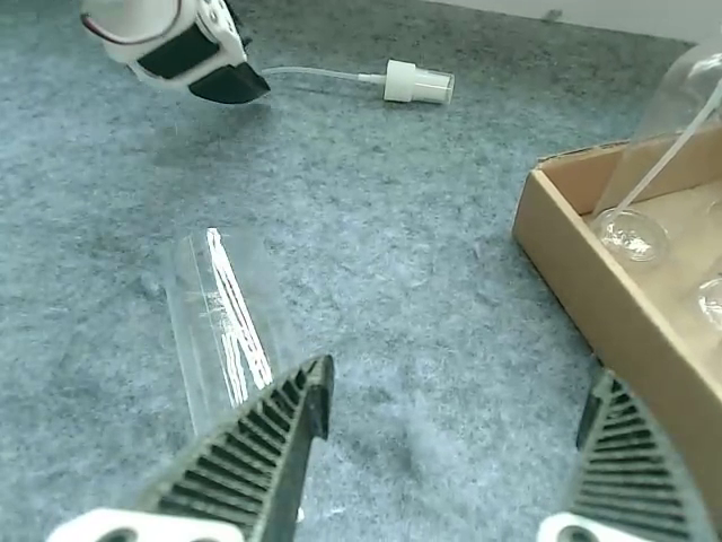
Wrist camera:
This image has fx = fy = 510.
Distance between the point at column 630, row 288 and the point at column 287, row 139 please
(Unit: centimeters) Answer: My estimate is 19.7 cm.
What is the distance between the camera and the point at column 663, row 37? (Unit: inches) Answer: 14.9 in, roughly.
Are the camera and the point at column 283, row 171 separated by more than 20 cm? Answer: Yes.
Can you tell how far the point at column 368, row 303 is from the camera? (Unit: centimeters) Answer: Close to 22.5 cm.
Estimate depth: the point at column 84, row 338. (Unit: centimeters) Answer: Roughly 20.9 cm from the viewpoint.
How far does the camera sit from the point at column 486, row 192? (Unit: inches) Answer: Maybe 10.7 in.
